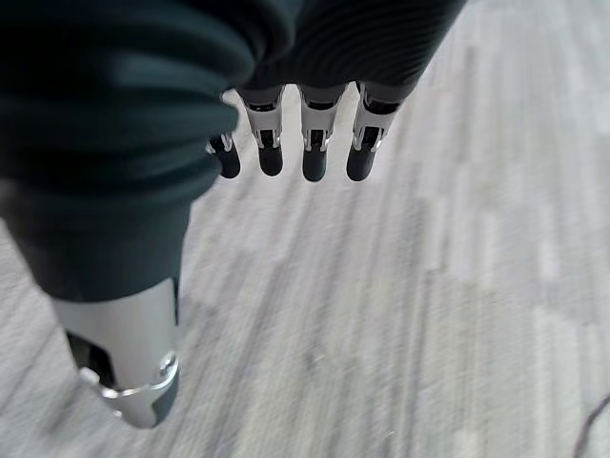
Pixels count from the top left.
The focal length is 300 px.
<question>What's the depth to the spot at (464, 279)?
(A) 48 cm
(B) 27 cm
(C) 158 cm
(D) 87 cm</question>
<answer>(A)</answer>
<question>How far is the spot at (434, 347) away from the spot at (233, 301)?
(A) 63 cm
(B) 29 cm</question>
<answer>(B)</answer>
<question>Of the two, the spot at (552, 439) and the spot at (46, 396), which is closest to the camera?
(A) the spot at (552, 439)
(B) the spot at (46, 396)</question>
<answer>(B)</answer>
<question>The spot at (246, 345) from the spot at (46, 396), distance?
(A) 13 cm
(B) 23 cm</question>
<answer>(B)</answer>
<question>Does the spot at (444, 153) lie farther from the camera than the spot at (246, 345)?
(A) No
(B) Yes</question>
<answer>(B)</answer>
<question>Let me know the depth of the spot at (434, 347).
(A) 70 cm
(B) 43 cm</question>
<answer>(B)</answer>
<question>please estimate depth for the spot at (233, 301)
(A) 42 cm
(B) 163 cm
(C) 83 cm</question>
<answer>(A)</answer>
